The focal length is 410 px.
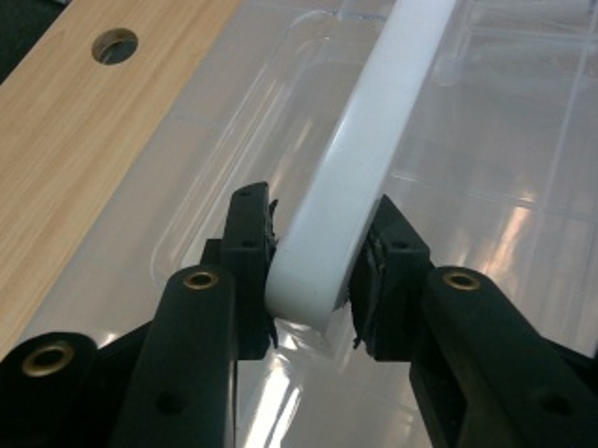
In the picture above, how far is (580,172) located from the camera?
34.1cm

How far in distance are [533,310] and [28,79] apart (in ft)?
1.647

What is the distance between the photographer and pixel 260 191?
11.7 centimetres

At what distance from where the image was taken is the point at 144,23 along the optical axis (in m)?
0.421

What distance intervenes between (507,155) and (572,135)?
0.061 metres

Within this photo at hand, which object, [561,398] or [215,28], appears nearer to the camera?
[561,398]

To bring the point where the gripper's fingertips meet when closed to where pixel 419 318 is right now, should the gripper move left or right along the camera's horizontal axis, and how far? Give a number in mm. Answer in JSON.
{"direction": "right", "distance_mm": 27}

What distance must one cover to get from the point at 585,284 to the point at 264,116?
0.289 metres

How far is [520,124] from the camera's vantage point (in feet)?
1.175

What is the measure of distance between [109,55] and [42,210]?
179 mm

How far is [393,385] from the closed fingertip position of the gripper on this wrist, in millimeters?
224

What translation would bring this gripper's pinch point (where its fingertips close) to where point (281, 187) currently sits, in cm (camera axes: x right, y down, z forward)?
(-1.4, -2.6, 23.7)

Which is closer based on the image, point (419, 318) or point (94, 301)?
point (419, 318)

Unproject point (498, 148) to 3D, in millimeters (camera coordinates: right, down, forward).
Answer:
(167, -64, 350)

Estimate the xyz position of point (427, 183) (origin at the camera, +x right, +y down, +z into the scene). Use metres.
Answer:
(0.105, -0.033, 0.340)

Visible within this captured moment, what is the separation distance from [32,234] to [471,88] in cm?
40.8

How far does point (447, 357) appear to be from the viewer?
68mm

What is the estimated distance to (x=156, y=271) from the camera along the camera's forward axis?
1.048 feet

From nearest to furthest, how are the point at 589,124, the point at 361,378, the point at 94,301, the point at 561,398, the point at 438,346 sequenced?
the point at 561,398
the point at 438,346
the point at 361,378
the point at 94,301
the point at 589,124

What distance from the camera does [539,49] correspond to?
385mm

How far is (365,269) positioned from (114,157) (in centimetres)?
33.4

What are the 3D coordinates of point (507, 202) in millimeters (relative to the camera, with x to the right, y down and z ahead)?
(166, -17, 332)

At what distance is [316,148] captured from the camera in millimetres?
358

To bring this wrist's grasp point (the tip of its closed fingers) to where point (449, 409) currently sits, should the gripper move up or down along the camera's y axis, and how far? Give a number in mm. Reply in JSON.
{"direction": "down", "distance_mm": 37}

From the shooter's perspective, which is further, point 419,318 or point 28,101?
point 28,101

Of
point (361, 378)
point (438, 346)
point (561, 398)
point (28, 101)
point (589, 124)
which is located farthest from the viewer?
point (28, 101)

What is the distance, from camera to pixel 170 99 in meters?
0.382
